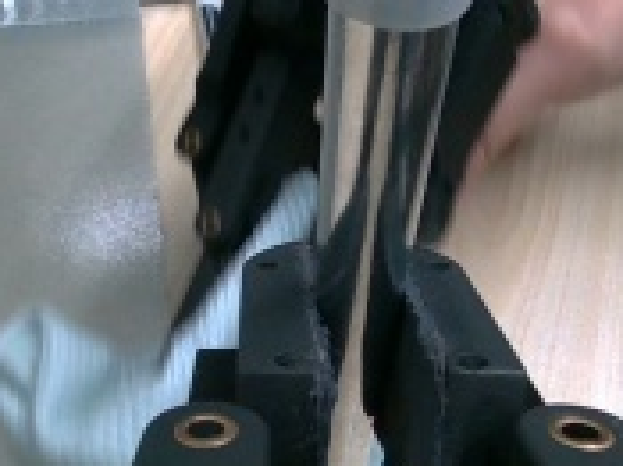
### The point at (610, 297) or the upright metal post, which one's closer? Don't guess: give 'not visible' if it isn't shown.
The upright metal post

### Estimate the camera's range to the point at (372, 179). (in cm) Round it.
8 cm

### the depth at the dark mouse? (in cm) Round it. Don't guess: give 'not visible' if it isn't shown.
not visible

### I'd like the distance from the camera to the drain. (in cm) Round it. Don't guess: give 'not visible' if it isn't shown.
not visible

